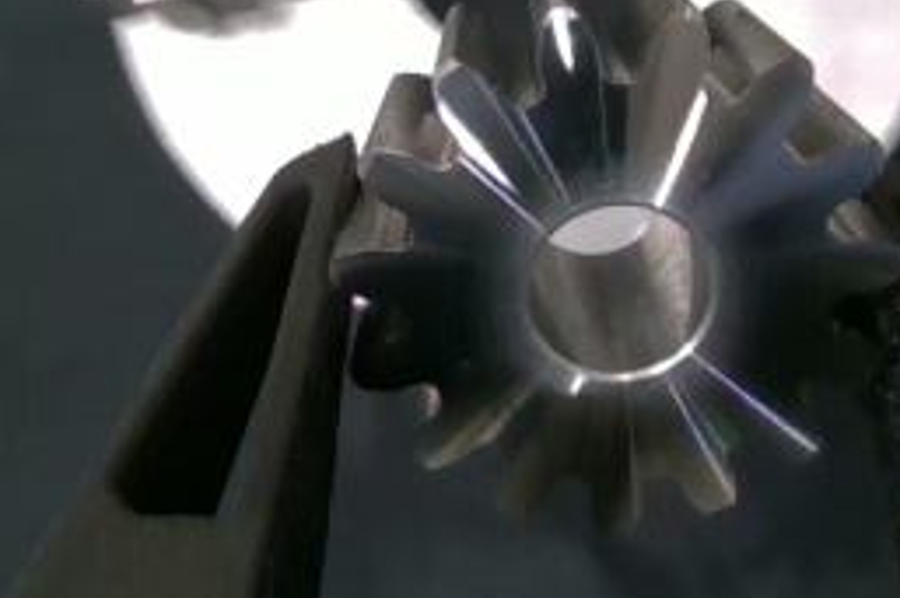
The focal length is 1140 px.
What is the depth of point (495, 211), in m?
0.097
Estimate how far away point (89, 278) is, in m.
0.195
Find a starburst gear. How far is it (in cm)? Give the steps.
Location: (656, 326)
Opposite edges: (512, 508), (723, 1)
Span in pixels = √((723 − 512)² + (508 − 1)²) = 549 px
Real span ≈ 5.3 cm
Depth = focal length × real span ÷ span in pixels = 1140 × 5.3 ÷ 549 = 11.0 cm
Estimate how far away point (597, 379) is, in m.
0.101
